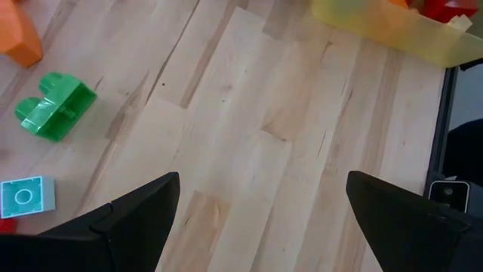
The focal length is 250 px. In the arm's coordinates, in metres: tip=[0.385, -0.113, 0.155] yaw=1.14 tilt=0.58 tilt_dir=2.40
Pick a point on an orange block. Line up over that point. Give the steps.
Orange block: pixel (20, 45)
Where the gripper would land: (224, 185)
Error right in the image ≈ -0.201 m
Error up in the image ≈ 0.131 m
Image right, in the arm's axes = (cos(yaw), sin(yaw)) = (cos(1.14), sin(1.14)) = (0.418, 0.909)
Image up, in the arm's axes = (-sin(yaw), cos(yaw)) = (-0.909, 0.418)
Move = error right * image right + error up * image up = -0.201 * (0.418, 0.909) + 0.131 * (-0.909, 0.418) = (-0.203, -0.128) m
Target = tip + move = (0.385, -0.113) + (-0.203, -0.128) = (0.182, -0.241) m
Length of the move = sqrt((-0.203)^2 + (-0.128)^2) = 0.240 m
Lined up before moving (within 0.02 m)? 0.240 >= 0.02, so no
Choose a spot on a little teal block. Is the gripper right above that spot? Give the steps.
Little teal block: pixel (27, 199)
Where the gripper would land: (224, 185)
Error right in the image ≈ -0.179 m
Error up in the image ≈ -0.014 m
Image right, in the arm's axes = (cos(yaw), sin(yaw)) = (cos(1.14), sin(1.14)) = (0.418, 0.909)
Image up, in the arm's axes = (-sin(yaw), cos(yaw)) = (-0.909, 0.418)
Move = error right * image right + error up * image up = -0.179 * (0.418, 0.909) + (-0.014) * (-0.909, 0.418) = (-0.062, -0.169) m
Target = tip + move = (0.385, -0.113) + (-0.062, -0.169) = (0.323, -0.282) m
Length of the move = sqrt((-0.062)^2 + (-0.169)^2) = 0.180 m
Lined up (within 0.02 m)? 0.180 >= 0.02, so no
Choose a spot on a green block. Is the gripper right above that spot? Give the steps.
Green block: pixel (49, 114)
Where the gripper would land: (224, 185)
Error right in the image ≈ -0.167 m
Error up in the image ≈ 0.063 m
Image right, in the arm's axes = (cos(yaw), sin(yaw)) = (cos(1.14), sin(1.14)) = (0.418, 0.909)
Image up, in the arm's axes = (-sin(yaw), cos(yaw)) = (-0.909, 0.418)
Move = error right * image right + error up * image up = -0.167 * (0.418, 0.909) + 0.063 * (-0.909, 0.418) = (-0.127, -0.125) m
Target = tip + move = (0.385, -0.113) + (-0.127, -0.125) = (0.258, -0.238) m
Length of the move = sqrt((-0.127)^2 + (-0.125)^2) = 0.178 m
Lined up (within 0.02 m)? 0.178 >= 0.02, so no
